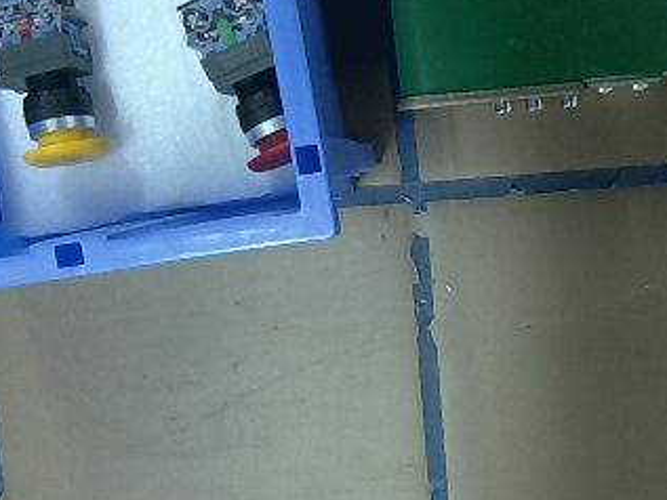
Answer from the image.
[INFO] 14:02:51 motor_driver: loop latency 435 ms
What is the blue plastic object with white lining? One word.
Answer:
Bin
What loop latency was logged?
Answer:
The logged loop latency was 435 ms.
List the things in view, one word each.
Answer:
Bin, buttons, tape, table, box
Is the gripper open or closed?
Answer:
Can't tell, no gripper visible
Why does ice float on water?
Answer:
Ice floats because it is less dense than liquid water.
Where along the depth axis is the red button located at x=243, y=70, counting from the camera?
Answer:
about 44.6 cm
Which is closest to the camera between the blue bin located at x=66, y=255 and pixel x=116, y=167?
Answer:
the blue bin located at x=66, y=255
